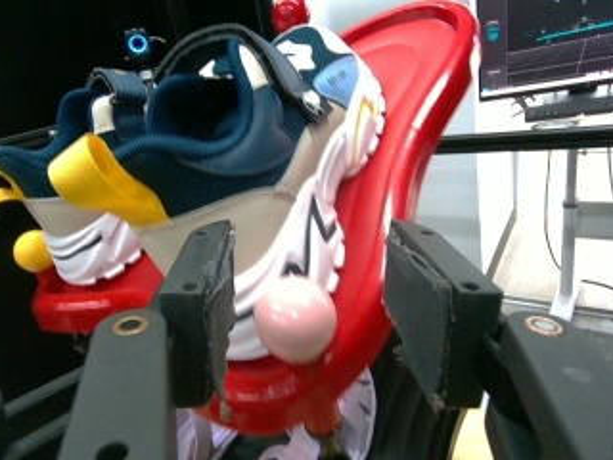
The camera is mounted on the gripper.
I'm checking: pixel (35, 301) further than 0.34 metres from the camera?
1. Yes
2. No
2.
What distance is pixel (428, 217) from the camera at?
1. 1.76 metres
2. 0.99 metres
1.
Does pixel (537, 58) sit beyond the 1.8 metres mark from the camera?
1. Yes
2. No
2.
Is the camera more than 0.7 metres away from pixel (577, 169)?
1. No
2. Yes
2.
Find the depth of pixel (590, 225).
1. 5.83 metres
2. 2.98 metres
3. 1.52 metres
3.
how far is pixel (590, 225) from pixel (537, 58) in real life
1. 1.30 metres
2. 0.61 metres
2.
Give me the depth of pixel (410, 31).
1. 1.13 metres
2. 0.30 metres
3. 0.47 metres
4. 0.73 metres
2.
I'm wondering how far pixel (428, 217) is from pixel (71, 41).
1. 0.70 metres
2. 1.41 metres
2.
